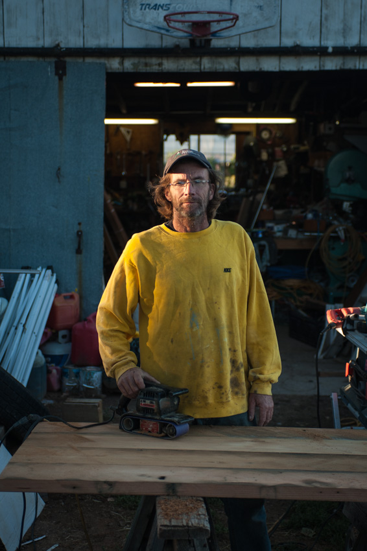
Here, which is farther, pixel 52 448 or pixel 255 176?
pixel 255 176

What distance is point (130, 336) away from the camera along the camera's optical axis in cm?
256

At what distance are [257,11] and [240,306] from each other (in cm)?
397

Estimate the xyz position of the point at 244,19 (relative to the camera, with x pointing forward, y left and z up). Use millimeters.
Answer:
(5387, -600, 2503)

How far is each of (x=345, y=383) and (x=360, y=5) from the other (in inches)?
153

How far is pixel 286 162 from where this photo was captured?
1218 cm

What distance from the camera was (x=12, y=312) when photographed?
5051 millimetres

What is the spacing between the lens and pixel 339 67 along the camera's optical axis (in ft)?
18.5

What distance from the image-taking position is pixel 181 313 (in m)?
2.41

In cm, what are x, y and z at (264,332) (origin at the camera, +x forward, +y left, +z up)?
(257, -38, -26)

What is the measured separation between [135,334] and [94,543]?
1.38 meters

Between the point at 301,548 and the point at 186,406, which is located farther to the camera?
the point at 301,548

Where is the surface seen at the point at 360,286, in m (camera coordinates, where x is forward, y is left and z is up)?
(7.49, -2.40, -0.15)

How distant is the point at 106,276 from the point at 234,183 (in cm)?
503

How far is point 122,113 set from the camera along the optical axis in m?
12.1

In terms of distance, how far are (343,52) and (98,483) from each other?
5139 mm

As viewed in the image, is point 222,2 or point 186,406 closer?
point 186,406

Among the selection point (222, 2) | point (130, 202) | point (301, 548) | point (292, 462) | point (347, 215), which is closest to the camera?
point (292, 462)

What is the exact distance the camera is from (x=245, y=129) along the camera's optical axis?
1349 cm

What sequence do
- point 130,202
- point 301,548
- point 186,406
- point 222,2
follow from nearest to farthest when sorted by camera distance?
point 186,406, point 301,548, point 222,2, point 130,202

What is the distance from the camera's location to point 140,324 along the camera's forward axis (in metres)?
2.51

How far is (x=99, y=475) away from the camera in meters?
1.87

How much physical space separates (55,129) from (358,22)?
128 inches
